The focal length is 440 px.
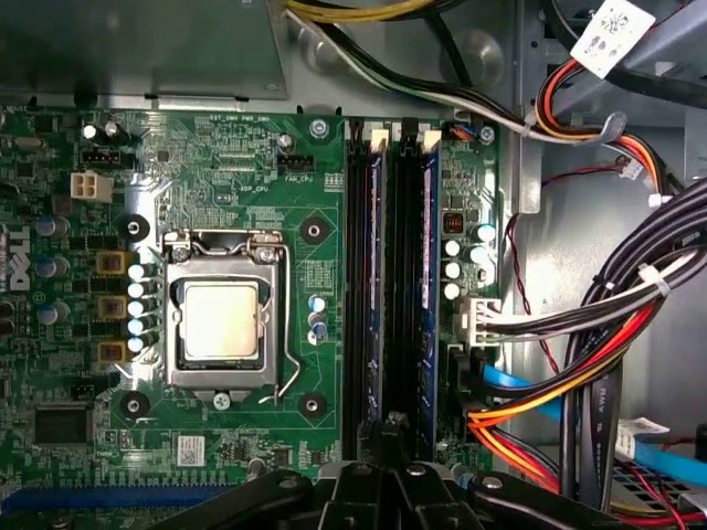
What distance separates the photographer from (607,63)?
0.13 m

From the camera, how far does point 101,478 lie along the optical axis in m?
0.18

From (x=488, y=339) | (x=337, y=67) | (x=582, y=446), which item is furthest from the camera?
(x=337, y=67)

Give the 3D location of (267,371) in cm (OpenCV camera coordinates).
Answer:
(-3.5, 4.2, 18.1)

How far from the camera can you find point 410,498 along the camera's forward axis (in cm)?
9.3

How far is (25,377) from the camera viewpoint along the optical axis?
180mm

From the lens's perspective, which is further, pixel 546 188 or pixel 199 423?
pixel 546 188

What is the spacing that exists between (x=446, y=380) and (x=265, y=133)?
130 mm

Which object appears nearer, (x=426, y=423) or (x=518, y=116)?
(x=426, y=423)

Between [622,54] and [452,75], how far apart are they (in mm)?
88

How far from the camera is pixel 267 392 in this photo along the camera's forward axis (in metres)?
0.19

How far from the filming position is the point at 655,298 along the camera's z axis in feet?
0.45

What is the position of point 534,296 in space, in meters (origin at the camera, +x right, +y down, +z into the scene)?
(0.087, 0.012, 0.208)

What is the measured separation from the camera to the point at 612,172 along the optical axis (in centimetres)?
21.0

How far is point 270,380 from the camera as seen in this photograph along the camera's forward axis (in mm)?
182

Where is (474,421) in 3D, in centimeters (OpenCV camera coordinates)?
(4.6, 5.7, 16.5)

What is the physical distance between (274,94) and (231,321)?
98 mm

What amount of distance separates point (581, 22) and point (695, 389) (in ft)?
0.61

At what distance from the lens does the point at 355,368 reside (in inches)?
7.27

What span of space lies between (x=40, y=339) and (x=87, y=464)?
0.184 feet

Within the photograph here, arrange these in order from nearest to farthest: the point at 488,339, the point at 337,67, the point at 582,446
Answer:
1. the point at 582,446
2. the point at 488,339
3. the point at 337,67

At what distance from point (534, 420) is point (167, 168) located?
0.670 feet

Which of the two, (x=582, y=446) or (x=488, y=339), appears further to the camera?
(x=488, y=339)
